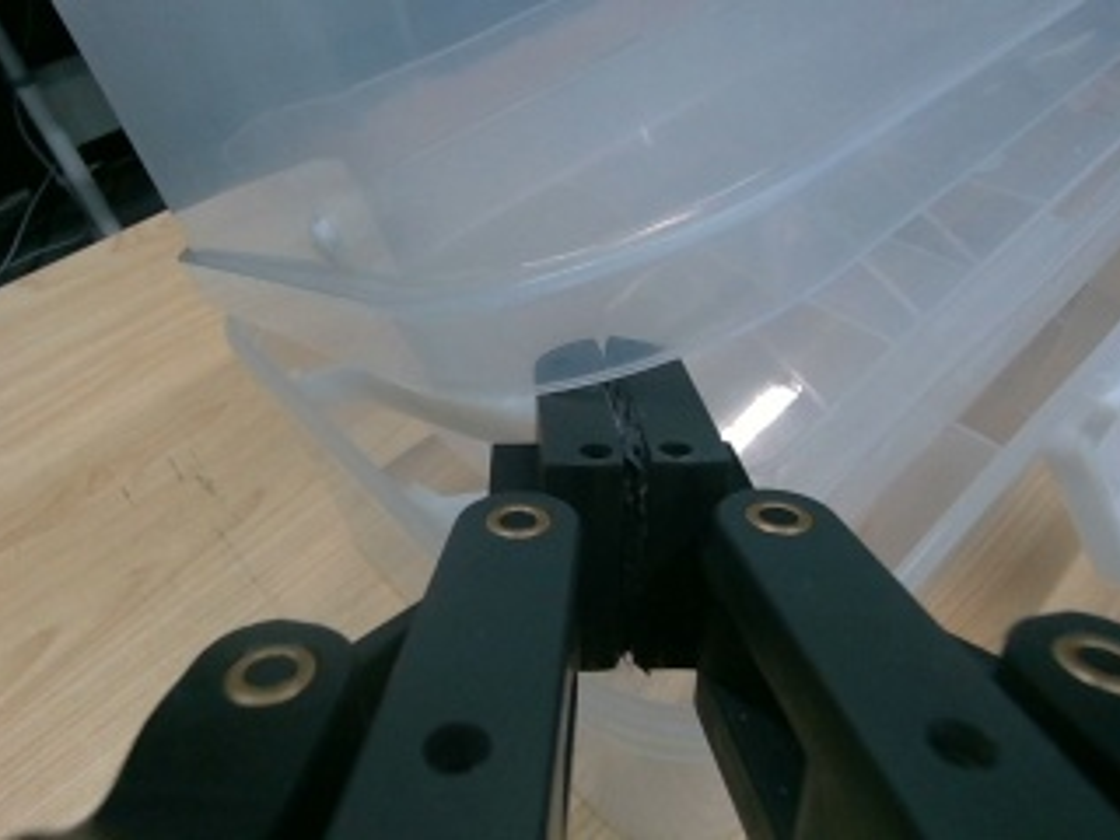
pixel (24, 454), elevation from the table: 0.00 metres
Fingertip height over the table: 0.14 metres
